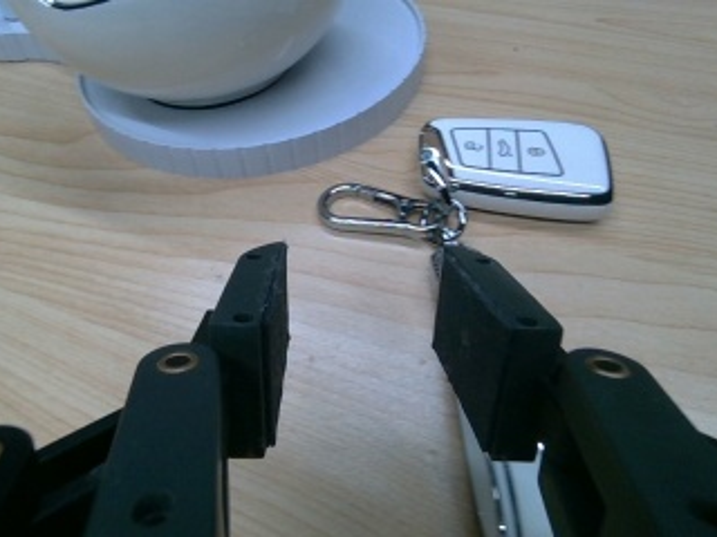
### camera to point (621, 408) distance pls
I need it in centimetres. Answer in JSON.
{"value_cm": 6}

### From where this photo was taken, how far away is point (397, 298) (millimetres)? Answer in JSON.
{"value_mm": 161}

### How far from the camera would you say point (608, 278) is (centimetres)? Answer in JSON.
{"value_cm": 16}

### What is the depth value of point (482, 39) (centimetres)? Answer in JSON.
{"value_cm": 25}

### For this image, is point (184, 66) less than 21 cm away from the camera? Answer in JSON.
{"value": true}

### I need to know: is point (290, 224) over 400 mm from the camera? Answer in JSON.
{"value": false}

